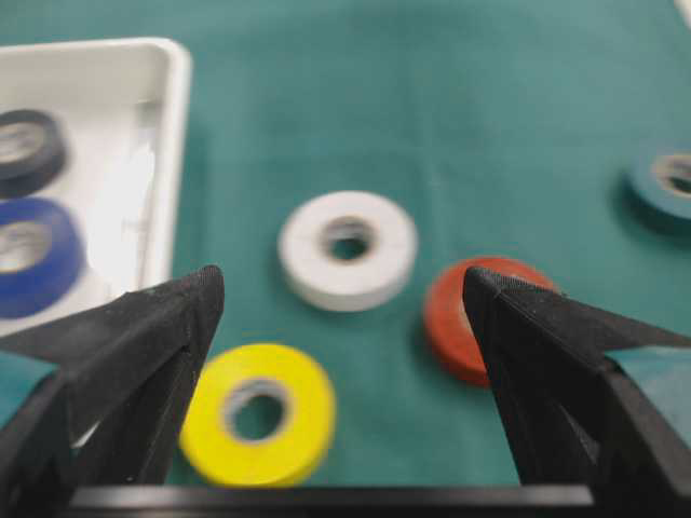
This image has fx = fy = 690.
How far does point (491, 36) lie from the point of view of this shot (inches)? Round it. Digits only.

22

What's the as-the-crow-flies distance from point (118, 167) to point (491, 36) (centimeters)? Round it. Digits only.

31

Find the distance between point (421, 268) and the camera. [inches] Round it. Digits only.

16

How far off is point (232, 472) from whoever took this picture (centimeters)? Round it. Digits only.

33

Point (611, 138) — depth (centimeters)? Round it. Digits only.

48

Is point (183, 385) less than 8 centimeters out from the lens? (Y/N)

N

